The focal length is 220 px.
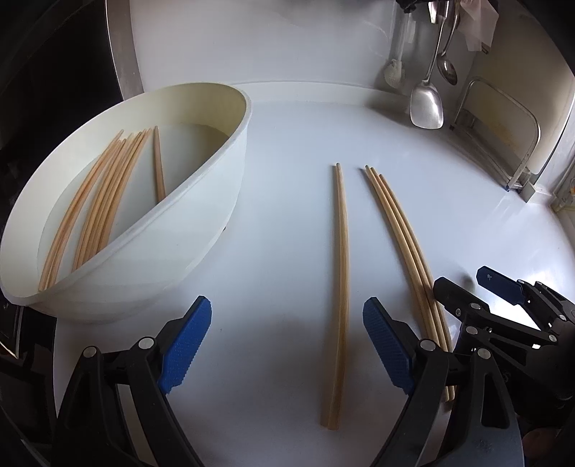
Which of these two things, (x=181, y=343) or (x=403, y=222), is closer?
(x=181, y=343)

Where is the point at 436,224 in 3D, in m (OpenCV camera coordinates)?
(0.152, -0.016, 0.187)

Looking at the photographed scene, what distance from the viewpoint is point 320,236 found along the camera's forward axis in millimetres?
172

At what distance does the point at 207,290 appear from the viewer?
142 mm

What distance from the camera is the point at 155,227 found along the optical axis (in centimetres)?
8.0

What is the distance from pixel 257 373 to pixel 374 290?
0.097 m

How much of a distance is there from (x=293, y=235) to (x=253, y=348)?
9.0cm

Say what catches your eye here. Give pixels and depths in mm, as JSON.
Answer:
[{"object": "single wooden chopstick", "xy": [344, 272], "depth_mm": 153}, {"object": "white oval tub", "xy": [151, 230], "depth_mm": 78}]

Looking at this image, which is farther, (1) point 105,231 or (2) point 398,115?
(2) point 398,115

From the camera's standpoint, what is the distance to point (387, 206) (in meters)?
0.189

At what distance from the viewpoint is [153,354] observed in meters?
0.063

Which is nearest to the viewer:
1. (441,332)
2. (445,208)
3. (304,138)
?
(441,332)

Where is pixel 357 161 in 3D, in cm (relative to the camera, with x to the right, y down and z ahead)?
(8.2, -9.1, 23.6)

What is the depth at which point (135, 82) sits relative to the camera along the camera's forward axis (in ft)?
0.780

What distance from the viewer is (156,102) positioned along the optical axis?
0.210 metres

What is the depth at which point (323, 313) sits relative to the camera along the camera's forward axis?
0.449ft

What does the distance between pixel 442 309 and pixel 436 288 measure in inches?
0.83

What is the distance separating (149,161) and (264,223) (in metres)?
0.146
